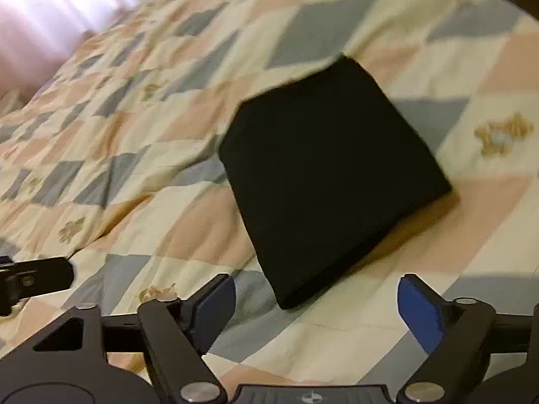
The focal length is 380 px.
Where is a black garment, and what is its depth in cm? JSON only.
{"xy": [323, 165], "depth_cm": 45.3}
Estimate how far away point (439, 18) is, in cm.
55.6
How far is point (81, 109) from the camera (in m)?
0.910
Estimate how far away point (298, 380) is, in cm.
34.4
